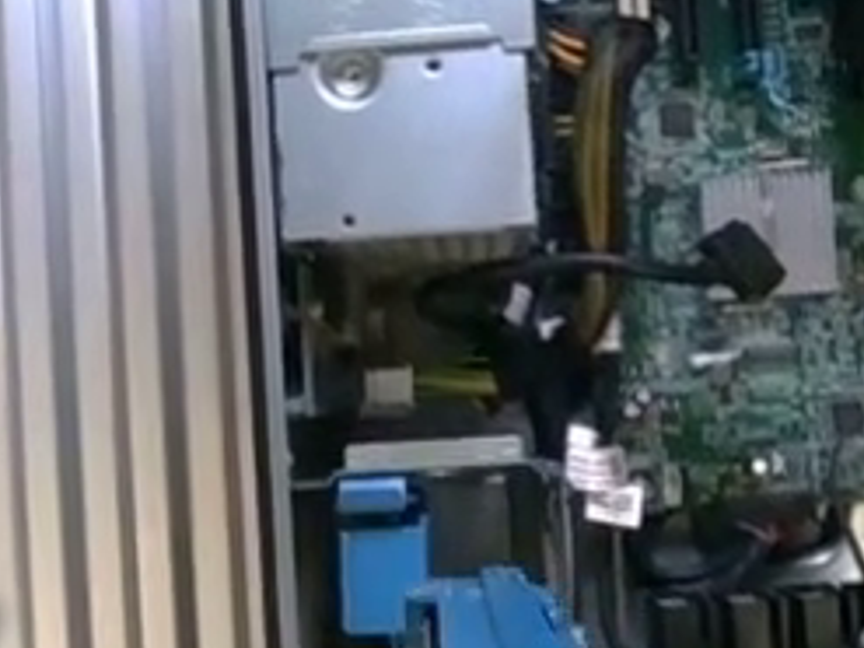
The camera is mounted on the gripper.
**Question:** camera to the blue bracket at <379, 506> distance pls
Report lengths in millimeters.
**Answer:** 342 millimeters

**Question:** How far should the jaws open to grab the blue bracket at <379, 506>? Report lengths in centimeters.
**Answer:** 2.1 centimeters

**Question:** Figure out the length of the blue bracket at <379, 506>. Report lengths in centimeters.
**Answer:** 4.1 centimeters

